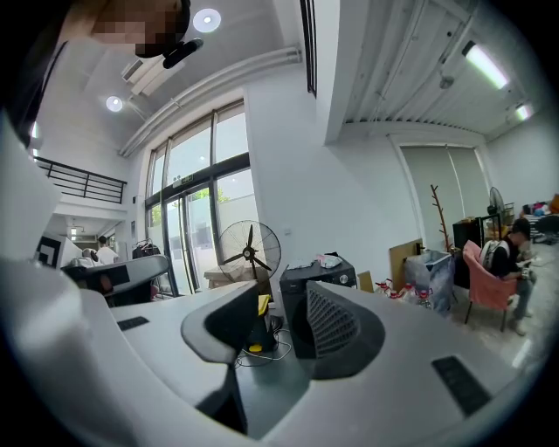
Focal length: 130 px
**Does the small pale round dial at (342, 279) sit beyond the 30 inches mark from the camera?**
yes

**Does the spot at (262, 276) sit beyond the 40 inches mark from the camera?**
yes

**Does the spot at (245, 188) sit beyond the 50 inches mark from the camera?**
yes

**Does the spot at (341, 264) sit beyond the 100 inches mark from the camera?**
no

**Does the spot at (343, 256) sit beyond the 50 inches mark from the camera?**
yes

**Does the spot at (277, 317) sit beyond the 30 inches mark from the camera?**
yes

